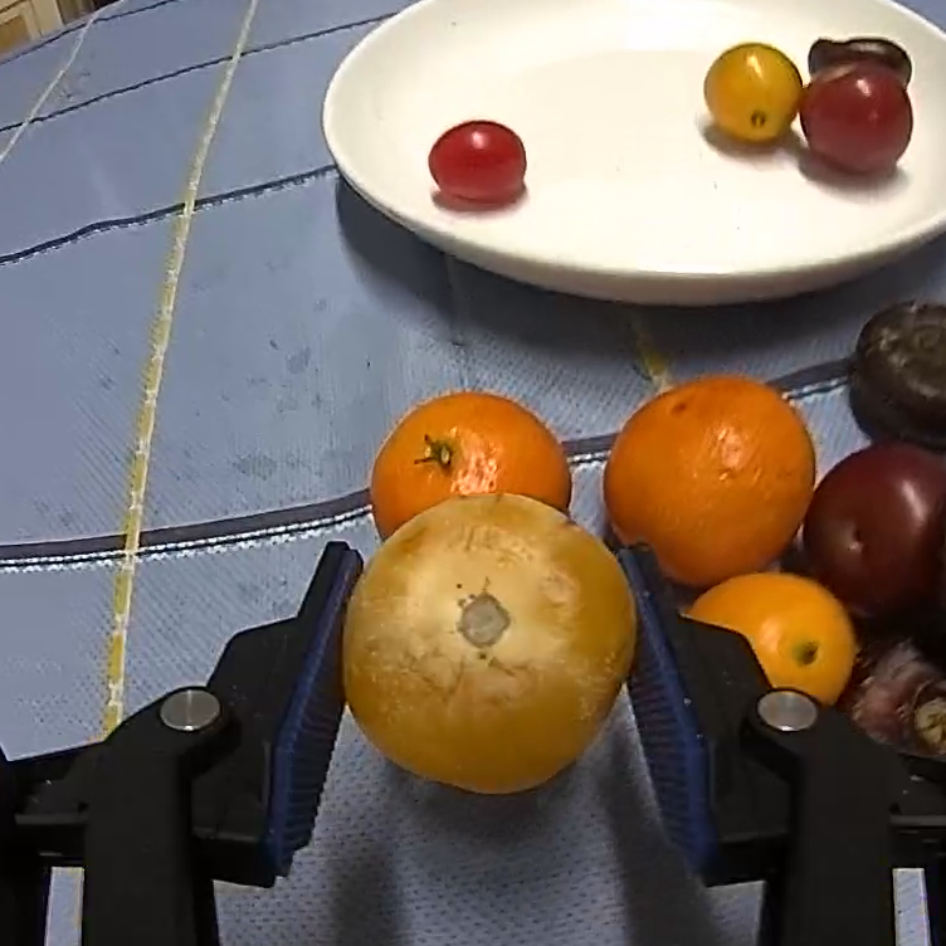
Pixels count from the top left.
1. After mirroring the image left-to-right, which would appear higher, the pale yellow-orange fruit at pixel <492, 617> or the red cherry tomato at pixel <478, 157>?
the red cherry tomato
2. Would the pale yellow-orange fruit at pixel <492, 617> need a longer hook than the red cherry tomato at pixel <478, 157> to pull it in to the camera?
no
3. Taking image rows numbered from the bottom, is the row of the pale yellow-orange fruit at pixel <492, 617> minus the row of the red cherry tomato at pixel <478, 157> negative or positive?
negative
